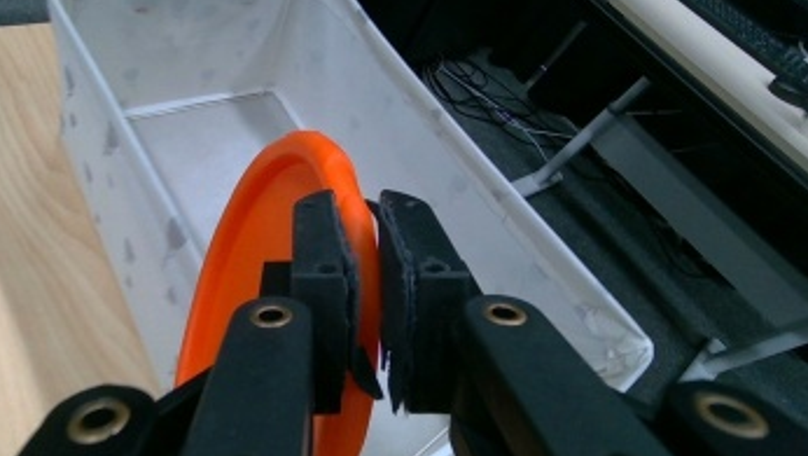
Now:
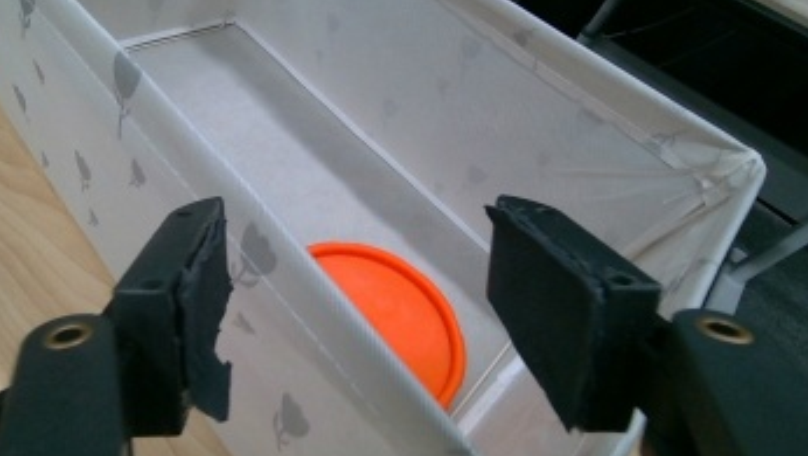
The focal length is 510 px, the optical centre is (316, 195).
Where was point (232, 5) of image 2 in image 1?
[273, 78]
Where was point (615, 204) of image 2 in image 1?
hidden
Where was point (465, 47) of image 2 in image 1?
[455, 184]
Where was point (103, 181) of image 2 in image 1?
[144, 273]
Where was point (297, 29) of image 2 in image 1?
[324, 116]
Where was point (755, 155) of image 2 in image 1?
[649, 343]
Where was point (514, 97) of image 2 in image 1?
[486, 235]
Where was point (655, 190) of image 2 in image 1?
[577, 343]
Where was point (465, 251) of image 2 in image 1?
hidden
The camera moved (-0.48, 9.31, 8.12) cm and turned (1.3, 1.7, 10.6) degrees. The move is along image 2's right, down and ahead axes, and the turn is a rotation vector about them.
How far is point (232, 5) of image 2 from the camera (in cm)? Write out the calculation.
In image 1: (273, 78)
Lens distortion: small
With the camera's turn undone = (273, 78) rotated by (-1.3, -1.7, -10.6) degrees = (238, 101)
Parallax in y = 101 − 5 = 96 px
Pixels from centre = 101 − 195 = -94 px
Depth = (focal length × move down − pixels from centre × move ahead) ÷ parallax = (510 × 9.31 − (-94) × 8.12) ÷ 96 = (4748.1 − (-763.28)) ÷ 96 = 5511.38 ÷ 96 = 57.4 cm
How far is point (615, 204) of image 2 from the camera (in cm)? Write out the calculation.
In image 1: hidden, so can't triangulate
Depth by eye ≈ 35.8 cm
